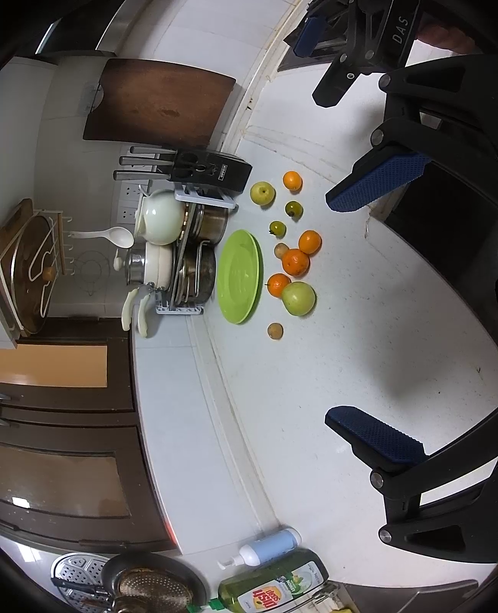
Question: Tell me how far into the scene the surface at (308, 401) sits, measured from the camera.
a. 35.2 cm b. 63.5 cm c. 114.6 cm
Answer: a.

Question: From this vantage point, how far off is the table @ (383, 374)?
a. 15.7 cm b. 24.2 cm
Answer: b.

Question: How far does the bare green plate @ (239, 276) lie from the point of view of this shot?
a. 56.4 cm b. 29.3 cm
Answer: a.

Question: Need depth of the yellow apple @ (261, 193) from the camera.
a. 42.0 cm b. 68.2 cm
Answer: a.

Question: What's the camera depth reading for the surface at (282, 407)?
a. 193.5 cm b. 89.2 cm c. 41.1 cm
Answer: c.

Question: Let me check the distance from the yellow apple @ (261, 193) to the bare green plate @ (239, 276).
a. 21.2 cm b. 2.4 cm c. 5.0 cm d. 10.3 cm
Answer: a.

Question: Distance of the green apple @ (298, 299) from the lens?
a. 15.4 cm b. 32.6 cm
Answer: b.

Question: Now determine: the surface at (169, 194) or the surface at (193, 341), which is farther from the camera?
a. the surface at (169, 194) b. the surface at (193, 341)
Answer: b.

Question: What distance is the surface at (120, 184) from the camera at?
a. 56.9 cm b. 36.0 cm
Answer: a.

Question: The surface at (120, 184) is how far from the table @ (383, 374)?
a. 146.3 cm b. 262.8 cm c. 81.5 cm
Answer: c.

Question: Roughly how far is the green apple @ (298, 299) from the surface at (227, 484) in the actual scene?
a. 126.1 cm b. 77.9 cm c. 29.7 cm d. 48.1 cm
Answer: d.

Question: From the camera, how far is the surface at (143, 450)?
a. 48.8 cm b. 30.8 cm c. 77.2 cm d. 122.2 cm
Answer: a.

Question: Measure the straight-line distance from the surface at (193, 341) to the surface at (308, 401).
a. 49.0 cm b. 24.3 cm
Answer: a.

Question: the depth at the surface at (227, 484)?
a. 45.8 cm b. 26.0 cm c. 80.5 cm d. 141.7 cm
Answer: a.

